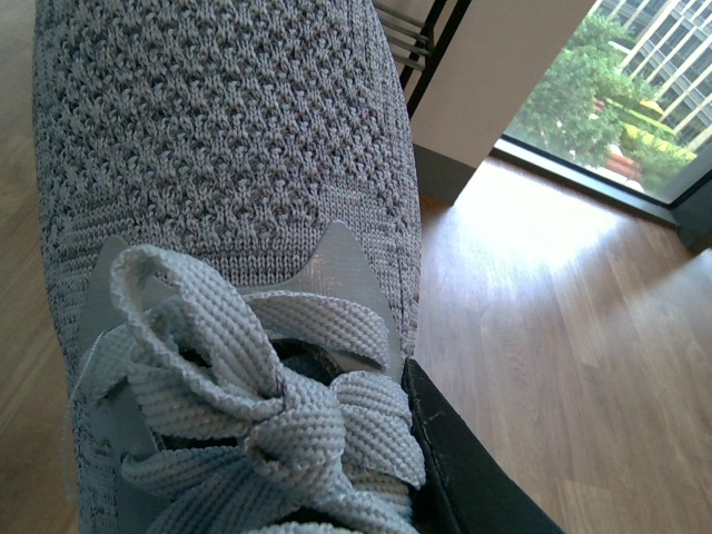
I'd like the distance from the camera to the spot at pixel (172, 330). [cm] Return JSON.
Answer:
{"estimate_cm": 6.4}
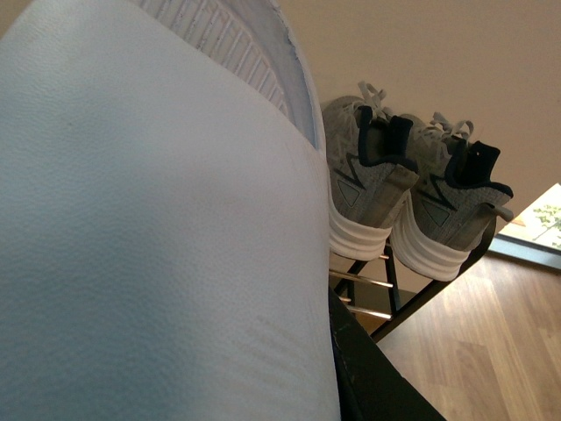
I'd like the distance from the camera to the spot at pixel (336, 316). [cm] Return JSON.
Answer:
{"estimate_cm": 7.8}
